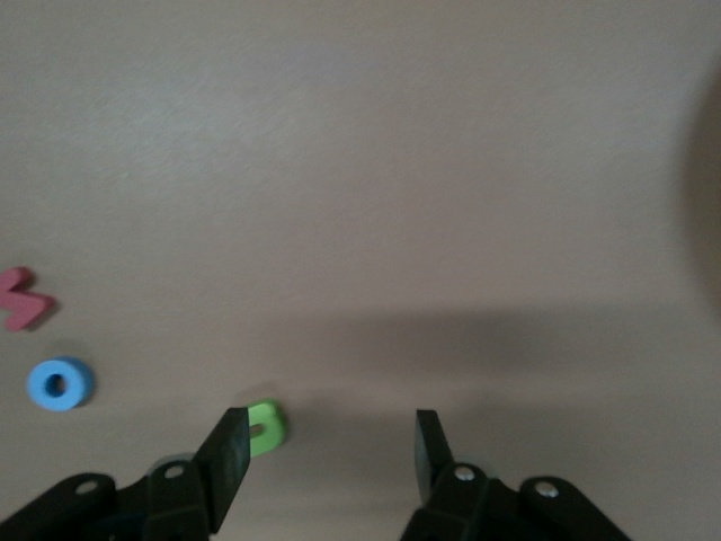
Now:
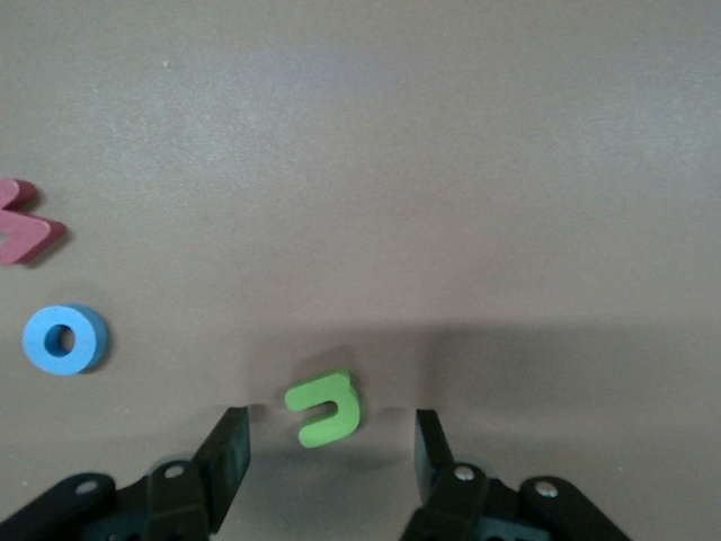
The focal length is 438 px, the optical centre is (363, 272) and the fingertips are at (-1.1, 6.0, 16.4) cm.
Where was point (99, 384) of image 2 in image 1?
[90, 414]
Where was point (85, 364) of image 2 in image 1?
[76, 401]
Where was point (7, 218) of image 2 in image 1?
[11, 297]
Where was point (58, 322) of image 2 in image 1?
[52, 373]
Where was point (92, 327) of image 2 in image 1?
[80, 374]
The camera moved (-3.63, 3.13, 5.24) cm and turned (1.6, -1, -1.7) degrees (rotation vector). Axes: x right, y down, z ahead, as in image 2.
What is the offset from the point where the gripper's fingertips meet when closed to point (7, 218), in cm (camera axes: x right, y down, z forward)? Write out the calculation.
In image 1: (11, 297)
Lens distortion: small
With the camera's turn undone = (11, 297) rotated by (-1.6, 1, 1.7) degrees = (22, 299)
Disparity in y = 299 − 218 = 81 px
Pixels from centre = 299 − 272 = 27 px
Depth = (focal length × move down − pixels from centre × move ahead) / disparity = (438 × 3.13 − 27 × 5.24) / 81 = (1370.94 − 141.48) / 81 = 1229.46 / 81 = 15.2 cm
Right of the camera = (x − centre x) × depth / focal length = (7 − 363) × 15.2 / 438 = -12.4 cm
Down from the camera = (y − centre y) × depth / focal length = (218 − 272) × 15.2 / 438 = -1.9 cm
Offset = (right, down, depth) − fingertips = (-12.4, -1.9, 15.2) − (-1.1, 6.0, 16.4) = (-11.3, -7.9, -1.2) cm
Would closing now pinch that exact spot? no
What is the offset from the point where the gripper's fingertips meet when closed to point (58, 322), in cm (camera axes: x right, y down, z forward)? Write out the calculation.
In image 1: (52, 373)
Lens distortion: small
With the camera's turn undone = (52, 373) rotated by (-1.6, 1, 1.7) degrees = (58, 376)
Disparity in y = 376 − 322 = 54 px
Pixels from centre = 376 − 272 = 104 px
Depth = (focal length × move down − pixels from centre × move ahead) / disparity = (438 × 3.13 − 104 × 5.24) / 54 = (1370.94 − 544.96) / 54 = 825.98 / 54 = 15.3 cm
Right of the camera ≈ -10.8 cm
Down from the camera ≈ 1.8 cm
Offset = (right, down, depth) − fingertips = (-10.8, 1.8, 15.3) − (-1.1, 6.0, 16.4) = (-9.7, -4.2, -1.1) cm
Would closing now pinch that exact spot? no
